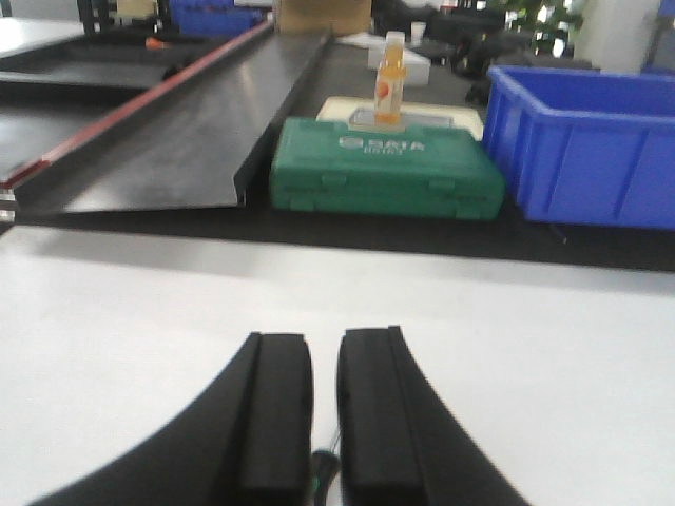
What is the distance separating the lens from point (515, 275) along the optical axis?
0.72m

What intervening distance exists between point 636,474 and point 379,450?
1.590 ft

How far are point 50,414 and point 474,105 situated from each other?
1.32m

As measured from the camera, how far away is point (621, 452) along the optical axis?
18.44 inches

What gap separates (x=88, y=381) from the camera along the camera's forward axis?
509 millimetres

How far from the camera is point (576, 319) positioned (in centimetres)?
64.4

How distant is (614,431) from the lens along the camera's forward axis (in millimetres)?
490

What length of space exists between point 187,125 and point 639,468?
94.9 centimetres

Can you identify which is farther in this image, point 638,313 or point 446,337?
point 638,313

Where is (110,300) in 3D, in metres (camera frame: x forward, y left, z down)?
(0.623, 0.260, 0.086)

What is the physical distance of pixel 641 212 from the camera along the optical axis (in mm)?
768

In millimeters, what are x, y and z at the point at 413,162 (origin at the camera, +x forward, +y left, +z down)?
(788, -129, -100)

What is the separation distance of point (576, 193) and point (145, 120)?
84.2cm

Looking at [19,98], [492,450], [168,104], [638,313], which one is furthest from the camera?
[19,98]

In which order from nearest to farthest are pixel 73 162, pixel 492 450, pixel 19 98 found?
1. pixel 492 450
2. pixel 73 162
3. pixel 19 98

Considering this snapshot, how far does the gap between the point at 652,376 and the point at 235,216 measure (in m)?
0.56

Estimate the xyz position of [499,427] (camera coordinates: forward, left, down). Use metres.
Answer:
(0.486, -0.158, 0.184)

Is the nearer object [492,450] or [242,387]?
[242,387]

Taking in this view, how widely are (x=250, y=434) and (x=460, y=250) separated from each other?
2.322ft

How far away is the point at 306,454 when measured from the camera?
82 mm

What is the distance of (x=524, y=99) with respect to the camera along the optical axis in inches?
30.40

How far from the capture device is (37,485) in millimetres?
410
